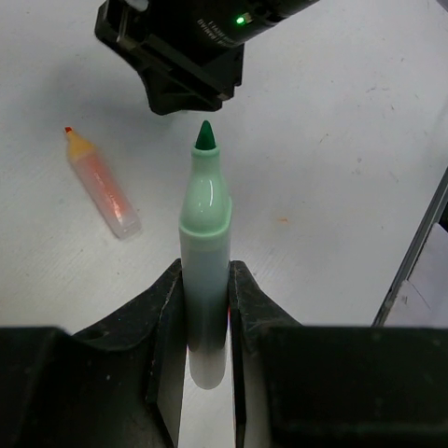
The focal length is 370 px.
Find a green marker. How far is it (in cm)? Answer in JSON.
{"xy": [204, 215], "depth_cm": 9.5}
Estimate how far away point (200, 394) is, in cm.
30.3
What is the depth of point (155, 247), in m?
0.317
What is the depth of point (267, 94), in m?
0.395
